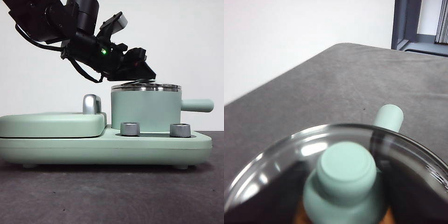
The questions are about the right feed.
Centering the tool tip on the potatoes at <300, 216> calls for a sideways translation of 0.02 m left.
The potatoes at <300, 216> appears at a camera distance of 0.10 m.
